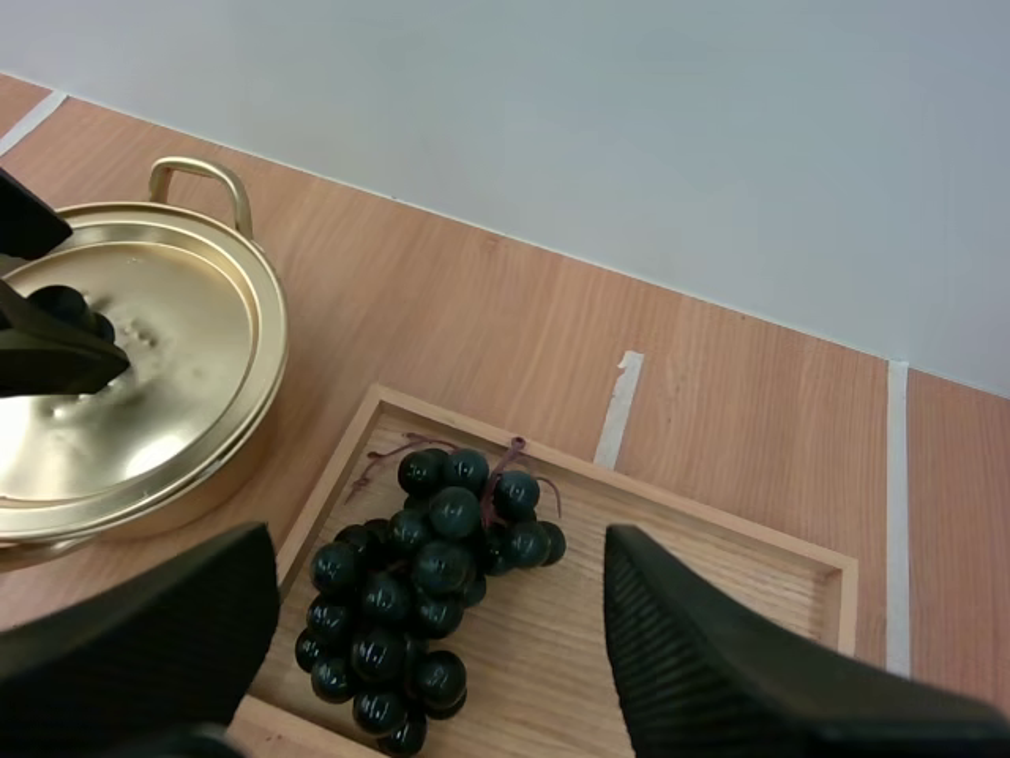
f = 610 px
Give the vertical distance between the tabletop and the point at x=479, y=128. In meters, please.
0.078

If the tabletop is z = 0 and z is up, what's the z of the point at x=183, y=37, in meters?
0.079

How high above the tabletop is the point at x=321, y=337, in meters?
0.000

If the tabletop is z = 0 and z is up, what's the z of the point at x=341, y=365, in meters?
0.000

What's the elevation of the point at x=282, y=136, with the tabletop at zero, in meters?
0.025

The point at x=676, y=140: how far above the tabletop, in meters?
0.107

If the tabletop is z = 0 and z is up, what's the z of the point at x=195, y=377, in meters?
0.071

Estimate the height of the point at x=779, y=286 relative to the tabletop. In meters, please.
0.031

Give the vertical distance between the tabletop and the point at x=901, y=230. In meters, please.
0.094

